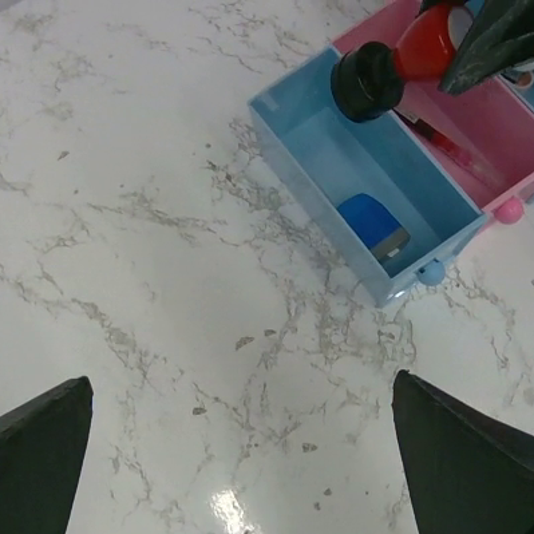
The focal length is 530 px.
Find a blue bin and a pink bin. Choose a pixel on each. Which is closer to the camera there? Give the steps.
Blue bin: pixel (328, 159), depth: about 42.7 cm
Pink bin: pixel (489, 121), depth: about 38.6 cm
Comparison: 38.6 < 42.7
Closer to the camera: pink bin
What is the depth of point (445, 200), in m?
0.359
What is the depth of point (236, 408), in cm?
39.2
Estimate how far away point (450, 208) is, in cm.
35.7
